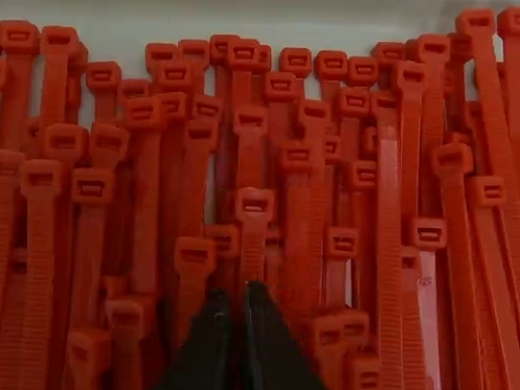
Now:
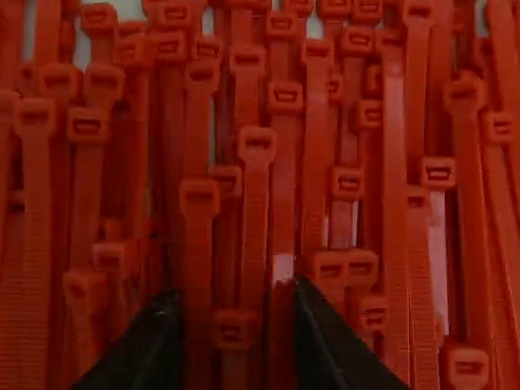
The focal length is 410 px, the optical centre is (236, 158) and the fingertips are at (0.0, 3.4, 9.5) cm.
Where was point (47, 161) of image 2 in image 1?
[51, 222]
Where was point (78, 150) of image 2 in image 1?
[82, 210]
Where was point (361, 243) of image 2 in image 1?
[355, 303]
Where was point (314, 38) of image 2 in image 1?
[312, 98]
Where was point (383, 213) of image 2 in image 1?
[376, 274]
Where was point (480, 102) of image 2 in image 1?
[467, 167]
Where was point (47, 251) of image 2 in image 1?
[48, 312]
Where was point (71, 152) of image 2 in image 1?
[74, 212]
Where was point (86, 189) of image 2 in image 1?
[88, 250]
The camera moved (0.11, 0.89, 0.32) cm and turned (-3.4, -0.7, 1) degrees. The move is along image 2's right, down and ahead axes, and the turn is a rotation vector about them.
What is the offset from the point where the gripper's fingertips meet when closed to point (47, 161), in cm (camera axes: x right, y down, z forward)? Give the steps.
In image 1: (51, 222)
Lens distortion: small
Corrected for the turn = (51, 222) rotated by (3.4, 0.7, -1) degrees = (59, 200)
Disparity in y = 200 - 161 = 39 px
Pixels from centre = 200 - 158 = 42 px
Depth = (focal length × move down - pixels from centre × move ahead) / disparity = (410 × 0.89 - 42 × 0.32) / 39 = (364.9 - 13.44) / 39 = 351.46 / 39 = 9.0 cm
Right of the camera = (x - centre x) × depth / focal length = (47 - 236) × 9.0 / 410 = -4.1 cm
Down from the camera = (y - centre y) × depth / focal length = (161 - 158) × 9.0 / 410 = 0.1 cm
Offset = (right, down, depth) - fingertips = (-4.1, 0.1, 9.0) - (0.0, 3.4, 9.5) = (-4.1, -3.3, -0.5) cm
Between the fingers? no
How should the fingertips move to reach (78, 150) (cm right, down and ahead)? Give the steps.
In image 1: (82, 210)
Lens distortion: small
Corrected for the turn = (82, 210) rotated by (3.4, 0.7, -1) degrees = (89, 188)
Disparity in y = 188 - 150 = 38 px
Pixels from centre = 188 - 158 = 30 px
Depth = (focal length × move down - pixels from centre × move ahead) / disparity = (410 × 0.89 - 30 × 0.32) / 38 = (364.9 - 9.6) / 38 = 355.3 / 38 = 9.3 cm
Right of the camera = (x - centre x) × depth / focal length = (78 - 236) × 9.3 / 410 = -3.6 cm
Down from the camera = (y - centre y) × depth / focal length = (150 - 158) × 9.3 / 410 = -0.2 cm
Offset = (right, down, depth) - fingertips = (-3.6, -0.2, 9.3) - (0.0, 3.4, 9.5) = (-3.6, -3.6, -0.2) cm
Between the fingers? no
